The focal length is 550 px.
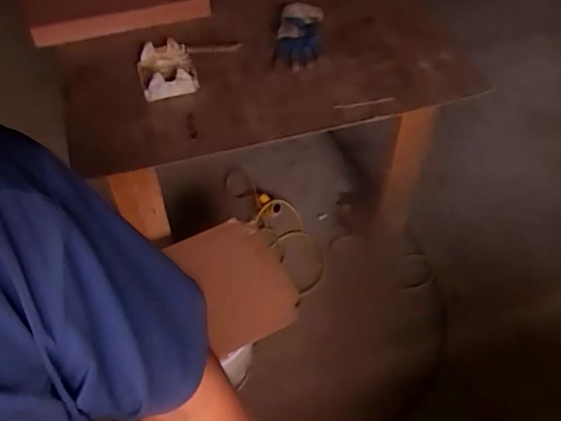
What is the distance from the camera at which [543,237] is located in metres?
1.745

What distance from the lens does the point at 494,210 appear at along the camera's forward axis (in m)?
1.794

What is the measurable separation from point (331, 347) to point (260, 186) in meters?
0.605

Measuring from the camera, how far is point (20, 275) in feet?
0.842

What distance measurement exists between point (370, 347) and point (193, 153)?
2.627 feet

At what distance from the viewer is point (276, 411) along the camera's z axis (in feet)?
4.691

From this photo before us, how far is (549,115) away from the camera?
6.553ft

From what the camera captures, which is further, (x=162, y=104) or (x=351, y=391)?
(x=351, y=391)

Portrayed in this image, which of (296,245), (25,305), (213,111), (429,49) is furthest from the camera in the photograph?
(296,245)

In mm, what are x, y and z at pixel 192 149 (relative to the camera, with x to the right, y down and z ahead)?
(-158, -109, 1000)

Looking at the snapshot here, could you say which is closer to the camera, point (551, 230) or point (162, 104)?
point (162, 104)

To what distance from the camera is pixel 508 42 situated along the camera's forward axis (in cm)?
217.0

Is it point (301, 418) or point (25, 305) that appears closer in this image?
point (25, 305)

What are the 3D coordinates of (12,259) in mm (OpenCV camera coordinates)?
(-122, 23, 252)

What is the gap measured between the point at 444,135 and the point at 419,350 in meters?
0.780

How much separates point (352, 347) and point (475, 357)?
13.03 inches

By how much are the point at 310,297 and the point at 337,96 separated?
0.699 m

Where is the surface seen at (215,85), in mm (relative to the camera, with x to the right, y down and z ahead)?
(-127, -243, 1078)

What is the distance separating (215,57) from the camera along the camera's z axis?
1099 millimetres

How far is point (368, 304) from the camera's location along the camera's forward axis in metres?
1.599

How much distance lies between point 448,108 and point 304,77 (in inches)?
38.89

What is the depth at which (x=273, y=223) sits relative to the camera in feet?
5.858

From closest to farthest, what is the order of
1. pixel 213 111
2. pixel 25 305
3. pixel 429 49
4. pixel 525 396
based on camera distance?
pixel 25 305 < pixel 213 111 < pixel 429 49 < pixel 525 396
